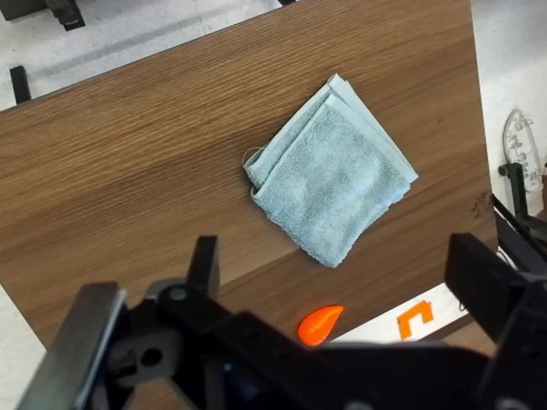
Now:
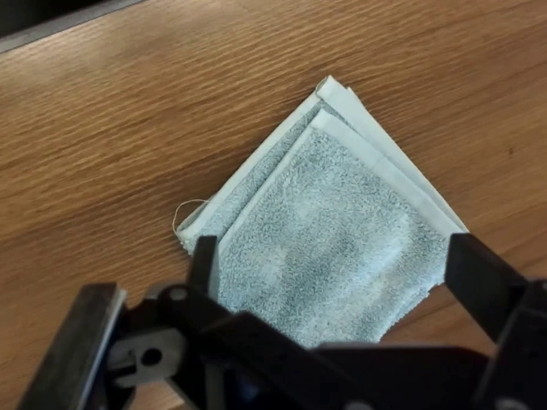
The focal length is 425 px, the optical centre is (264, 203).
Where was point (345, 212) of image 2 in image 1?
[342, 156]
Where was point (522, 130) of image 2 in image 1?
[446, 107]
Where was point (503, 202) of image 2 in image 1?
[434, 152]
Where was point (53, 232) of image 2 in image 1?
[171, 166]
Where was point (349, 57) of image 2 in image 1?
[347, 62]
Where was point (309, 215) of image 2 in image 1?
[321, 158]
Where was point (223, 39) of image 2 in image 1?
[275, 50]
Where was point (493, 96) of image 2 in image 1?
[430, 86]
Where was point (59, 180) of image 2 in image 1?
[177, 134]
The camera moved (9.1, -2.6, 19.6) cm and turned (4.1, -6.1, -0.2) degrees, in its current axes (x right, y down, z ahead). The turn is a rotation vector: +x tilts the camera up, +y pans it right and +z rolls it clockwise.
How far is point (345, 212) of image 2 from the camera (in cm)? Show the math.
Match in image 1: (342, 156)
Lens distortion: small
Corrected for the turn = (342, 156) rotated by (-4.1, 6.1, 0.2) degrees = (389, 186)
Shift in x = 389 − 345 = 44 px
Pixels from centre = 389 − 264 = 125 px
Depth = (focal length × move right − pixels from centre × move ahead) / shift = (425 × 9.1 − 125 × 19.6) / 44 = (3867.5 − 2450) / 44 = 1417.5 / 44 = 32.2 cm
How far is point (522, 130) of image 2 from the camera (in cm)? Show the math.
Match in image 1: (446, 107)
Lens distortion: small
Corrected for the turn = (446, 107) rotated by (-4.1, 6.1, 0.2) degrees = (500, 135)
Shift in x = 500 − 522 = -22 px
Pixels from centre = 500 − 264 = 236 px
Depth = (focal length × move right − pixels from centre × move ahead) / shift = (425 × 9.1 − 236 × 19.6) / (-22) = (3867.5 − 4625.6) / (-22) = -758.1 / (-22) = 34.5 cm
